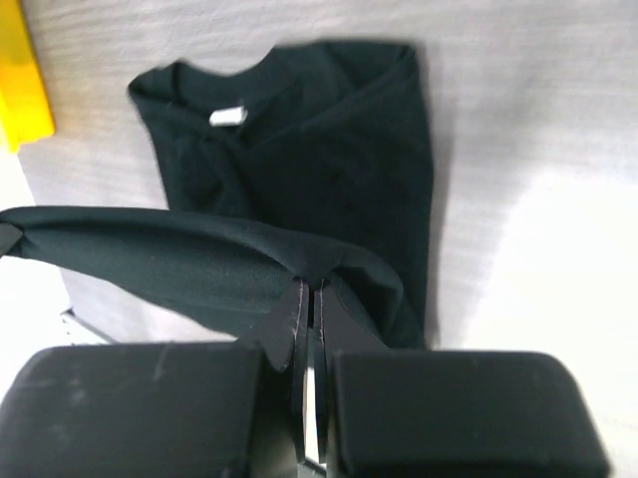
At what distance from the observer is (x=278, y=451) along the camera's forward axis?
2.40 inches

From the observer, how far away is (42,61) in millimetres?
442

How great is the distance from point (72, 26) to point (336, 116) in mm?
320

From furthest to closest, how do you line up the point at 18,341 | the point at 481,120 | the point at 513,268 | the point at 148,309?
the point at 18,341 → the point at 148,309 → the point at 513,268 → the point at 481,120

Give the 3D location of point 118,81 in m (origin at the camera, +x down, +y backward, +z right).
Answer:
(-0.154, -0.378, -0.198)

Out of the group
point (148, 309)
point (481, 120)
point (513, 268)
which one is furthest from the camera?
point (148, 309)

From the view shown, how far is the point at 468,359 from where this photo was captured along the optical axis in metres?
0.034

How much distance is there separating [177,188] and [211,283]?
0.210 metres

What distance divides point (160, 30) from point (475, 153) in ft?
0.893

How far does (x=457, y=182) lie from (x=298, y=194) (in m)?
0.115

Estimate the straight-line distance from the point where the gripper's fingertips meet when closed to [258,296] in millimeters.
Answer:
38

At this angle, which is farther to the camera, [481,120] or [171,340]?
[171,340]

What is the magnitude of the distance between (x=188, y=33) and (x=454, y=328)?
30.2 centimetres

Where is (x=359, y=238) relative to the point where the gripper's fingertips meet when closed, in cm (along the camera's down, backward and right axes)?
(-1.8, -12.8, 3.0)

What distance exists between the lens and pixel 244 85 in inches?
11.46

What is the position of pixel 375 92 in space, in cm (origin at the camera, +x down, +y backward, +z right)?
(-8.8, -23.3, 3.3)

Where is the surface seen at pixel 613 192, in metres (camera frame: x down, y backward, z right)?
(-0.023, -0.194, 0.147)

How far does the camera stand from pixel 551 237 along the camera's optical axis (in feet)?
0.715

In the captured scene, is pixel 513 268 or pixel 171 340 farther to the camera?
pixel 171 340

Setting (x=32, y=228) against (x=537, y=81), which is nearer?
(x=537, y=81)

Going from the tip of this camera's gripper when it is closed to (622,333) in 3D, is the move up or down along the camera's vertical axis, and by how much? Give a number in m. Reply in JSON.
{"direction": "down", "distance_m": 0.035}

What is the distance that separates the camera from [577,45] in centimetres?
18.0

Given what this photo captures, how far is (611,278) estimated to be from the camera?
209mm

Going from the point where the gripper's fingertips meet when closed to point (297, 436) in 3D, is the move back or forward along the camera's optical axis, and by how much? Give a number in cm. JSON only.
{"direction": "back", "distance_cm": 8.3}

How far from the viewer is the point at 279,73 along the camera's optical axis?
27.0 centimetres

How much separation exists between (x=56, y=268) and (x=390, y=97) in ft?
2.492

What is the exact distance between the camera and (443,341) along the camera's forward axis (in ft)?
0.939
